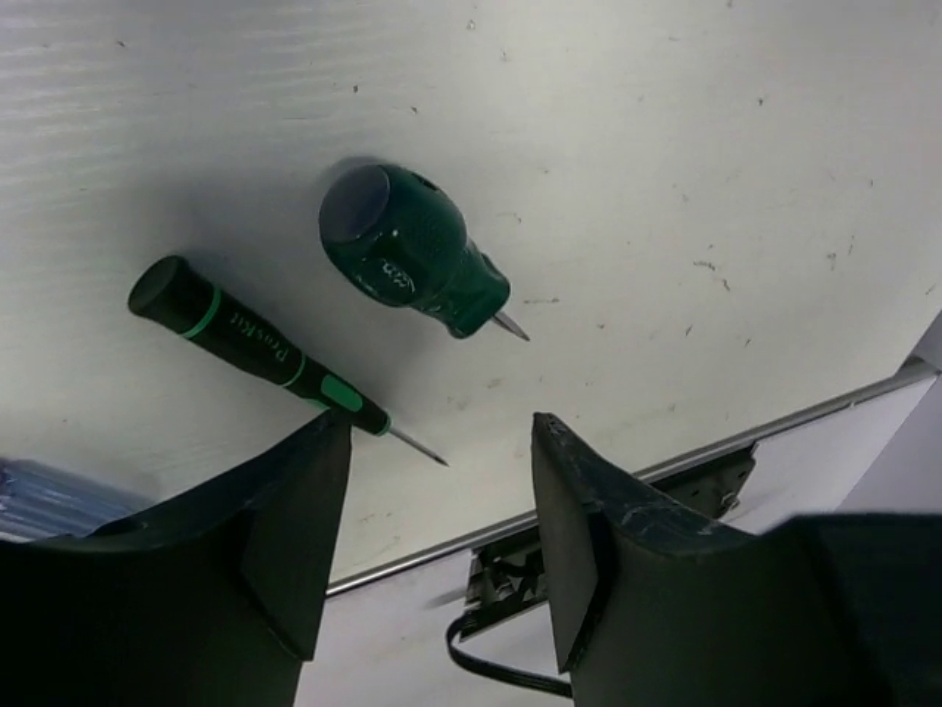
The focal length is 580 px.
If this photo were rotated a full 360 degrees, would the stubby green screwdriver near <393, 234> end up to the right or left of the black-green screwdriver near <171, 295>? Right
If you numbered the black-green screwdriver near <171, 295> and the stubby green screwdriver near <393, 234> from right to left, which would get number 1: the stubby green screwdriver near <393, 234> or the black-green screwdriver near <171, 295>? The stubby green screwdriver
